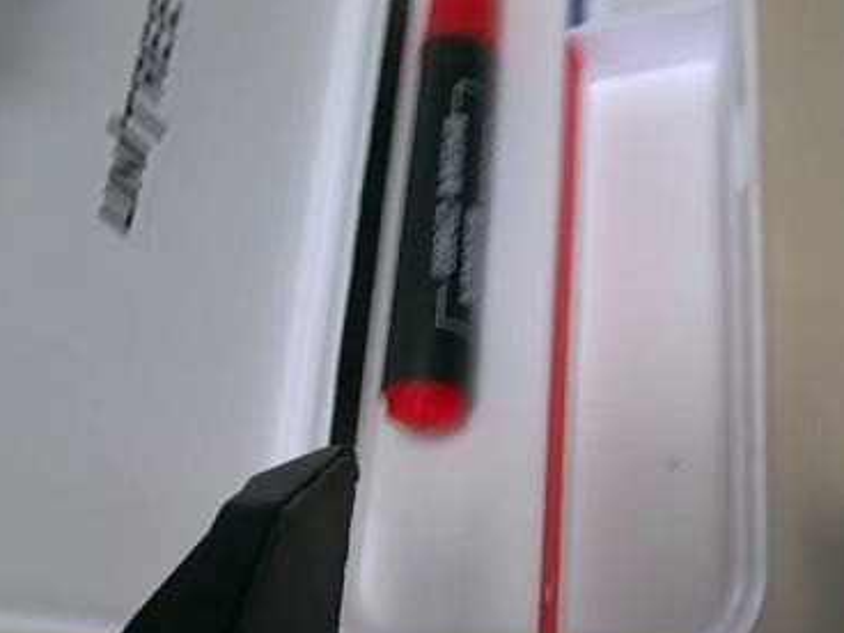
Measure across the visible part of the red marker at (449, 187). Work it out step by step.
True span ≈ 1.6 cm
Edges: (407, 183), (480, 190)
Apparent span = √((480 - 407)² + (190 - 183)²) = 73 px
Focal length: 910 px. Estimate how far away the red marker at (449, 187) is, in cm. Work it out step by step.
Distance from the camera = focal length · true span / apparent span = 910 · 1.6 / 73 = 19.9 cm
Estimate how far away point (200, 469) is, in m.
0.17
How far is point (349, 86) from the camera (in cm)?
21.3
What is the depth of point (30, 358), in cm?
14.8
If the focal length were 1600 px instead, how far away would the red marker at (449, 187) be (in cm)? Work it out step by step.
Distance from the camera = focal length · true span / apparent span = 1600 · 1.6 / 73 = 35.1 cm
